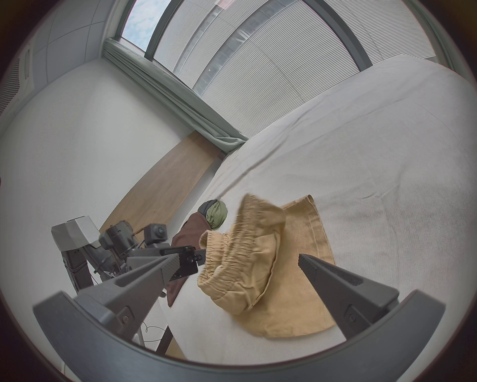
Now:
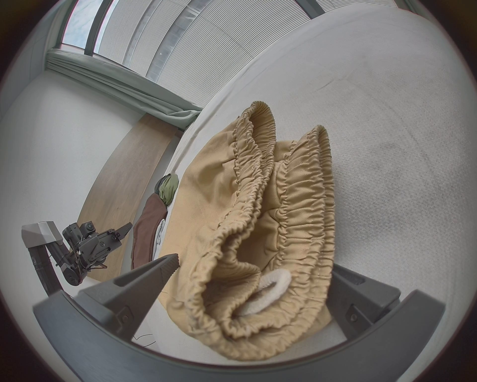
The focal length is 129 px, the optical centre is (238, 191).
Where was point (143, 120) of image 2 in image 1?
[191, 137]
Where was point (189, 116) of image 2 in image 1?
[234, 143]
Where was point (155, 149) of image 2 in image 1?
[198, 166]
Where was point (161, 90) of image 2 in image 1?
[213, 114]
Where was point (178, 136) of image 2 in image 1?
[220, 158]
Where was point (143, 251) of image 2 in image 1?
hidden
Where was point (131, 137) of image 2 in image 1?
[178, 149]
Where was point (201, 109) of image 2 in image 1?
[247, 139]
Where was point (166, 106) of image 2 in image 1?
[215, 129]
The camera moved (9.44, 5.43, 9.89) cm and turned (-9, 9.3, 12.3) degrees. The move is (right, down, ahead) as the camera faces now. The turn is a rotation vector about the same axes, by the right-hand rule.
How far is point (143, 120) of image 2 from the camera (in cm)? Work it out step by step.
Same point in image 1: (191, 137)
Lens distortion: too large to triangulate
Estimated depth ≈ 97.8 cm
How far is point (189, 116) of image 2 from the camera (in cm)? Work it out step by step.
Same point in image 1: (234, 143)
Lens distortion: too large to triangulate
Estimated depth ≈ 103.9 cm
